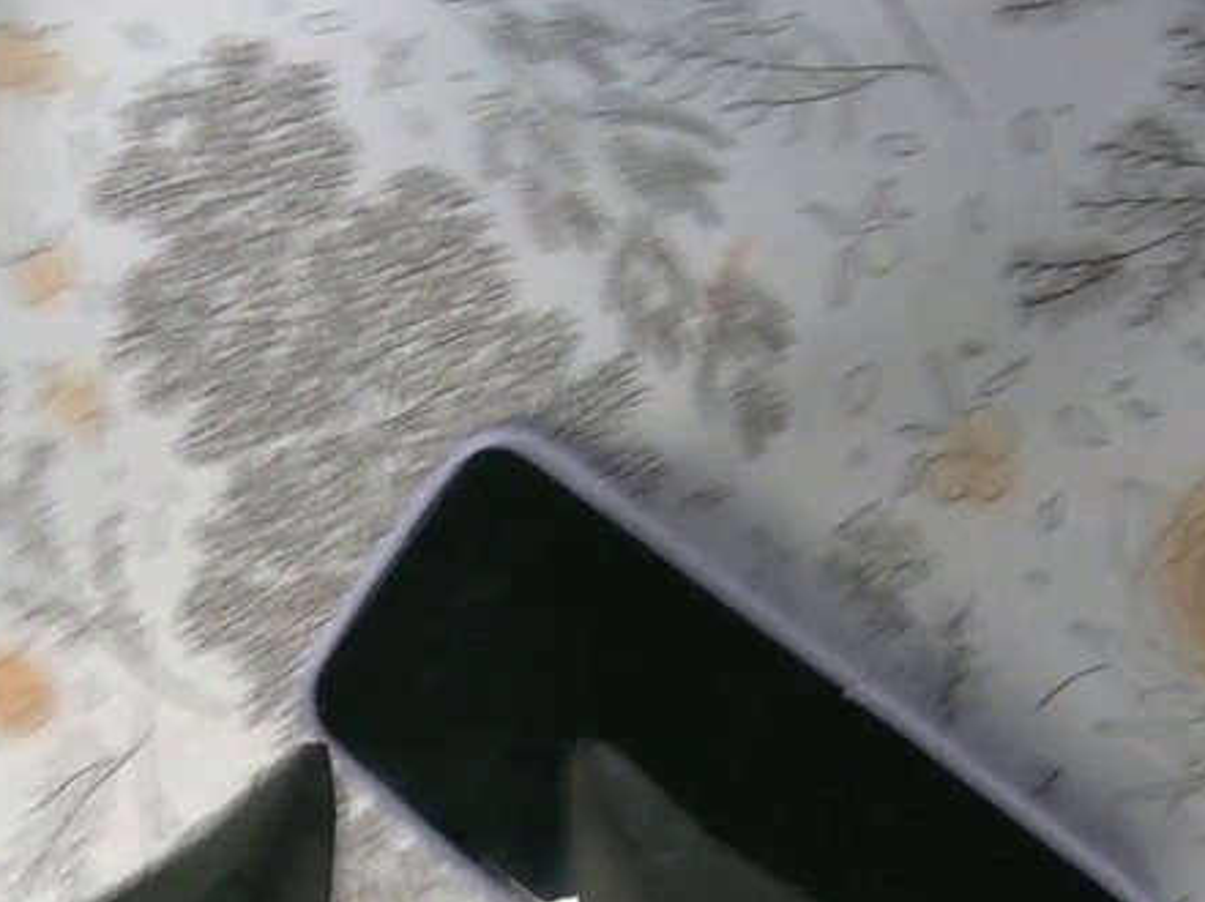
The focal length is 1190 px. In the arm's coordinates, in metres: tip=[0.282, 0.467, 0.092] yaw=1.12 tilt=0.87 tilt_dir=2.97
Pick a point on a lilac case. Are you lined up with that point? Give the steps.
Lilac case: pixel (506, 441)
Spot straight below the gripper: (578, 701)
Error right in the picture ≈ -0.012 m
Error up in the picture ≈ 0.048 m
Picture right, in the arm's axes = (cos(yaw), sin(yaw)) = (cos(1.12), sin(1.12)) = (0.436, 0.900)
Picture up, in the arm's axes = (-sin(yaw), cos(yaw)) = (-0.900, 0.436)
Move = error right · picture right + error up · picture up = -0.012 · (0.436, 0.900) + 0.048 · (-0.900, 0.436) = (-0.048, 0.010) m
Goal = tip + move = (0.282, 0.467) + (-0.048, 0.010) = (0.234, 0.477) m
Distance to move = √((-0.048)² + 0.010²) = 0.049 m
Lined up (within 0.02 m)? 0.049 ≥ 0.02, so no
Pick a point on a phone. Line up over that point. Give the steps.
Phone: pixel (536, 632)
Spot straight below the gripper: (578, 701)
Error right in the picture ≈ -0.007 m
Error up in the picture ≈ 0.013 m
Picture right, in the arm's axes = (cos(yaw), sin(yaw)) = (cos(1.12), sin(1.12)) = (0.436, 0.900)
Picture up, in the arm's axes = (-sin(yaw), cos(yaw)) = (-0.900, 0.436)
Move = error right · picture right + error up · picture up = -0.007 · (0.436, 0.900) + 0.013 · (-0.900, 0.436) = (-0.015, -0.001) m
Goal = tip + move = (0.282, 0.467) + (-0.015, -0.001) = (0.267, 0.466) m
Distance to move = √((-0.015)² + (-0.001)²) = 0.015 m
Already lined up (within 0.02 m)? 0.015 < 0.02, so yes
